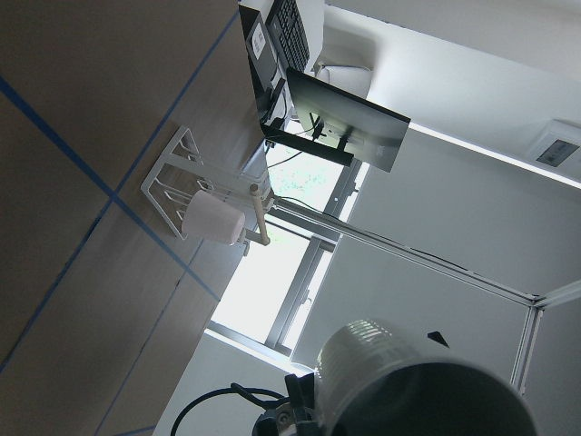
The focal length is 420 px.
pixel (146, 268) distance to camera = 31.3 inches
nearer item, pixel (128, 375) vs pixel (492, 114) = Pixel (128, 375)
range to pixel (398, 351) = 10.2 inches
